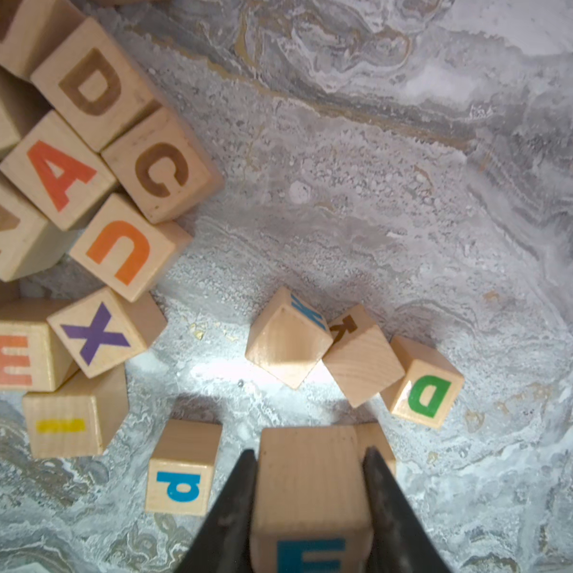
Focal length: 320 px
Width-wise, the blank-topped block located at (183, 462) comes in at 1 inch.
